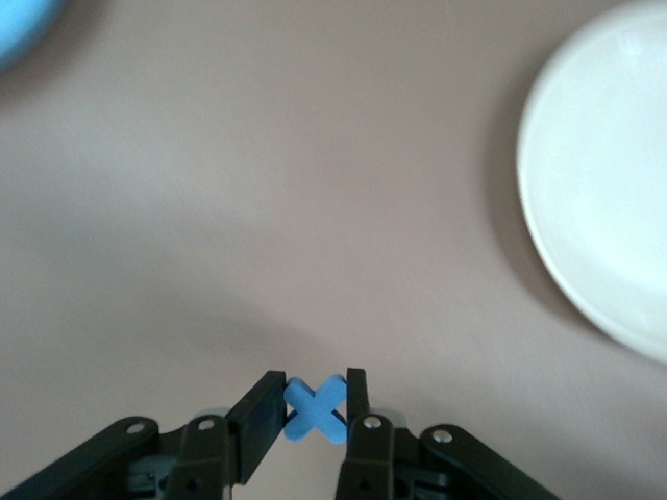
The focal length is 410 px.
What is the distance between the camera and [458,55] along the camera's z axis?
24.7 centimetres

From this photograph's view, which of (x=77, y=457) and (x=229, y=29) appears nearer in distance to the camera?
(x=77, y=457)

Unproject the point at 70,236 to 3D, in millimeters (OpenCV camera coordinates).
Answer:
(-158, -10, 238)

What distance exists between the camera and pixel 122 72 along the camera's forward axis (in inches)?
9.72

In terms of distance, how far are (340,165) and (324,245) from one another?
4.9 cm

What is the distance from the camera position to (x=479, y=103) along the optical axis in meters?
0.244

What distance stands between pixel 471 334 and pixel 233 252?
14.6 cm

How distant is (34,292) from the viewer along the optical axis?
0.771 ft

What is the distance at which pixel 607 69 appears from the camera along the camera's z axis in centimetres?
22.7

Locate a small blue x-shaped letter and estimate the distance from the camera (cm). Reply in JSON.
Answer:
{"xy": [316, 406], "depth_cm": 14.8}

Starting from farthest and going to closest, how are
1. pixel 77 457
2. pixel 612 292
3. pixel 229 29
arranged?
pixel 229 29 > pixel 612 292 > pixel 77 457

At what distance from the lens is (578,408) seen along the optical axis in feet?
0.748

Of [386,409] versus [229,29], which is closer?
[386,409]

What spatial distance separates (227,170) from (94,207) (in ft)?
0.272

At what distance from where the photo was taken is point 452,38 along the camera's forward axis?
0.813ft

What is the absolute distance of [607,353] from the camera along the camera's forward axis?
231 millimetres

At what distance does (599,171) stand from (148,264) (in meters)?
0.267

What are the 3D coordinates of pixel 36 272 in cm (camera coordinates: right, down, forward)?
(-17.7, 1.1, 23.6)

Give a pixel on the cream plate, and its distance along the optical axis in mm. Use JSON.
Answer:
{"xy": [604, 207], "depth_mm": 228}
